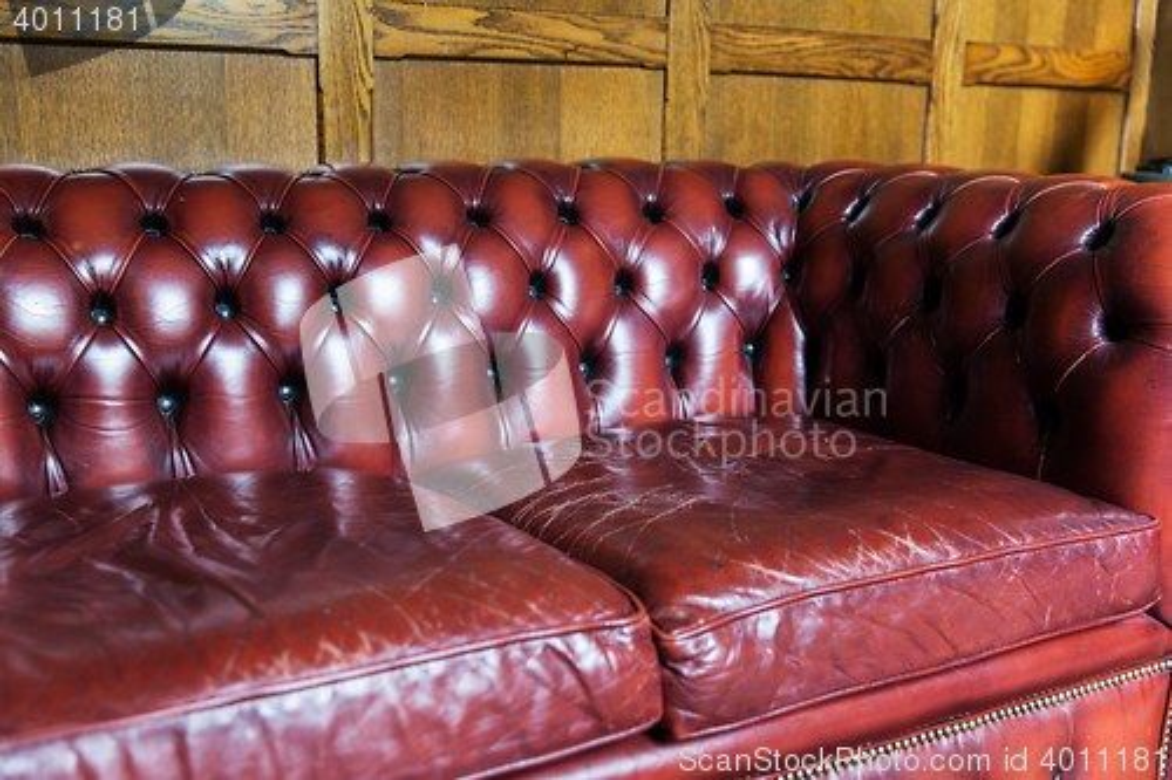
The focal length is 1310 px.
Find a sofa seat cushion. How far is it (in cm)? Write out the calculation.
Location: (828, 558)
Opposite edges: (505, 511), (1156, 577)
Apparent size = √((1156 − 505)² + (577 − 511)²) = 654 px
Real size ≈ 63.3 cm
Depth = focal length × real size / apparent size = 1310 × 63.3 / 654 = 126.8 cm
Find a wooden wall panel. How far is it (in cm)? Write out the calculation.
Location: (514, 111)
Opposite edges: (376, 111), (662, 113)
Apparent size = √((662 − 376)² + (113 − 111)²) = 286 px
Real size ≈ 44.5 cm
Depth = focal length × real size / apparent size = 1310 × 44.5 / 286 = 203.8 cm
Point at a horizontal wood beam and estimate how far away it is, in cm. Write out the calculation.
Location: (821, 55)
Opposite edges: (713, 45), (931, 62)
Apparent size = √((931 − 713)² + (62 − 45)²) = 219 px
Real size ≈ 38.1 cm
Depth = focal length × real size / apparent size = 1310 × 38.1 / 219 = 227.9 cm
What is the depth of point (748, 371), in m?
1.725
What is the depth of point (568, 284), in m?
1.604
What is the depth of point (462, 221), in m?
1.569
